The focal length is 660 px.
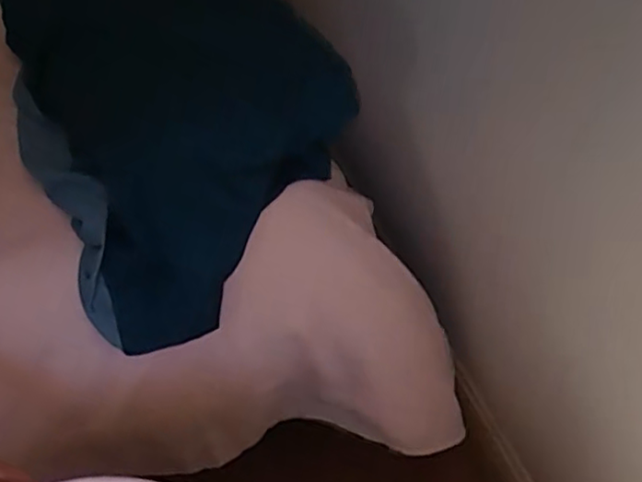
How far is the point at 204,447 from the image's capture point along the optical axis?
75.5cm

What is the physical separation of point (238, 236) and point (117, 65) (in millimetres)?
266

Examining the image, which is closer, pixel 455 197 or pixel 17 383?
pixel 17 383

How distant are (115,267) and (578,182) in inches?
20.25

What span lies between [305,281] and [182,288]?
0.434 ft

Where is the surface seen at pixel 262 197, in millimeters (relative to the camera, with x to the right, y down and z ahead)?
(-60, -44, 664)

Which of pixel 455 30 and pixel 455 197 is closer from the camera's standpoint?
pixel 455 30

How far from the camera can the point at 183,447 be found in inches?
29.12

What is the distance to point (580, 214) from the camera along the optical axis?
2.582 feet

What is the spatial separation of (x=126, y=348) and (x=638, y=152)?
0.556 metres

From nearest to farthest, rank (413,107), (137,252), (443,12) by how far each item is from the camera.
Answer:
(137,252)
(443,12)
(413,107)

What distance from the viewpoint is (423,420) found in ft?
2.665

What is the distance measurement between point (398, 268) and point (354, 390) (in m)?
0.150

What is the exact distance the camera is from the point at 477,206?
87.0 centimetres

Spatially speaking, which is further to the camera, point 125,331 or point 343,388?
point 343,388

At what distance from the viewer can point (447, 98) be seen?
31.07 inches

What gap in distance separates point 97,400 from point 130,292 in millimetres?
128

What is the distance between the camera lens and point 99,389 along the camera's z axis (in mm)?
686

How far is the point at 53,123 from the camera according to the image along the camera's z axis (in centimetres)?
73.1

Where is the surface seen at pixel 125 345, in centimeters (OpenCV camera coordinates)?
(-19.8, 10.5, 65.5)

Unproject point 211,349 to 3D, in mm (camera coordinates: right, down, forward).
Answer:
(-114, 113, 681)

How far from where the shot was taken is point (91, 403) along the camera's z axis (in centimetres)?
68.3

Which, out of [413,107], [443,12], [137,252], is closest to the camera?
[137,252]
